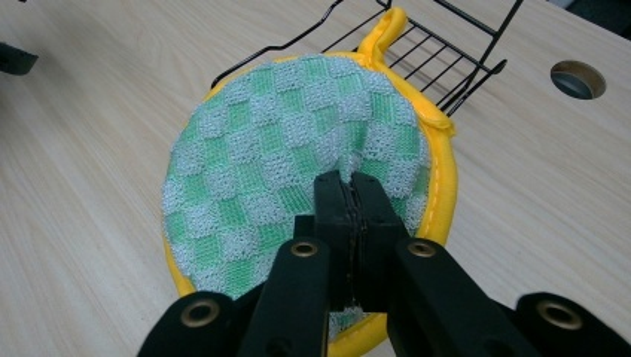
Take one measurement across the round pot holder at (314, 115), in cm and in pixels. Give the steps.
True size ≈ 13.3 cm
Edges: (164, 193), (446, 118)
Apparent size = √((446 - 164)² + (193 - 118)²) = 292 px
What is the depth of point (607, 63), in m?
0.319
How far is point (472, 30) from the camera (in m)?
0.342
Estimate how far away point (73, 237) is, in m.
0.256
